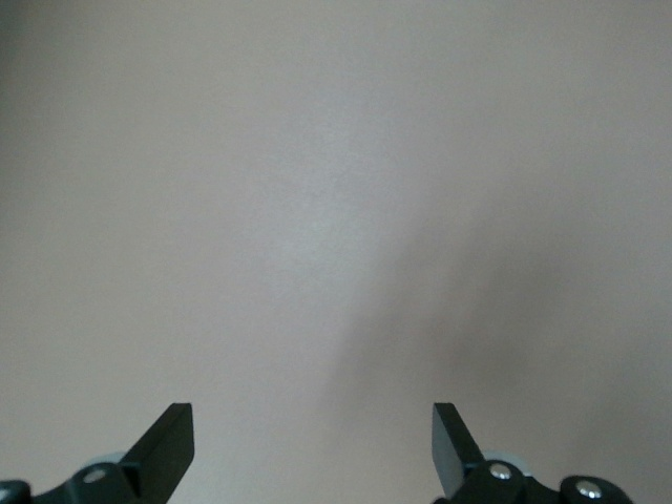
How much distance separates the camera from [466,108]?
33.3 cm

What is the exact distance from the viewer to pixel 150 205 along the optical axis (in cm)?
36.6

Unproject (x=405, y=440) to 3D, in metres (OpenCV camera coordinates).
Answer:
(0.059, 0.163, 0.358)

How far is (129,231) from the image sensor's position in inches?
14.57

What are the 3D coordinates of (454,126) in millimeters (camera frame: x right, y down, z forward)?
(95, -107, 335)

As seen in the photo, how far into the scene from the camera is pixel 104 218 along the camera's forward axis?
37.2 cm

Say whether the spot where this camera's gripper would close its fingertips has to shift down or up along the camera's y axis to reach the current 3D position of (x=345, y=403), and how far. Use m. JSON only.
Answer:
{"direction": "down", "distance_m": 0.069}

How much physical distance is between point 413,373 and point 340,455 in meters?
0.101

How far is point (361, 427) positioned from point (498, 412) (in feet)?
0.390

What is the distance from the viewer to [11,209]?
0.381 m

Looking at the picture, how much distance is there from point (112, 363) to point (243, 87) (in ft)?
0.923

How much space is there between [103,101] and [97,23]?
2.66 inches

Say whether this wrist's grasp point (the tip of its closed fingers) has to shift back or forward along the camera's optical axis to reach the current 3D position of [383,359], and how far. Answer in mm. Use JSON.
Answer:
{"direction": "forward", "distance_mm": 191}

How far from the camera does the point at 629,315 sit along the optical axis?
331 millimetres

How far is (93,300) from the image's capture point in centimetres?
37.9

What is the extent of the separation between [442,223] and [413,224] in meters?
0.024

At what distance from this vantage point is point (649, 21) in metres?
0.314

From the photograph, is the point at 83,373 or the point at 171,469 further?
the point at 83,373

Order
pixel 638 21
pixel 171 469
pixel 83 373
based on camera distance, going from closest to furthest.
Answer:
pixel 171 469, pixel 638 21, pixel 83 373

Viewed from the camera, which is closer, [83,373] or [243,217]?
[243,217]

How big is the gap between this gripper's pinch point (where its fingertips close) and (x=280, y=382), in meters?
0.212

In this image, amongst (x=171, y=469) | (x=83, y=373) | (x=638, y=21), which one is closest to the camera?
(x=171, y=469)

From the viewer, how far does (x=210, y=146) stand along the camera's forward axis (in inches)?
14.05

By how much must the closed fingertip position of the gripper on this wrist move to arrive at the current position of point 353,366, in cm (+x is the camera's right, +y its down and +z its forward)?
(2.3, 3.5, 19.4)

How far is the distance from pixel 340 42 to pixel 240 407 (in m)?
0.333

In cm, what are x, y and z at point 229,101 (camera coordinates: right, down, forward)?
(-9.5, -13.5, 35.2)

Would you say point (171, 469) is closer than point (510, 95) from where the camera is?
Yes
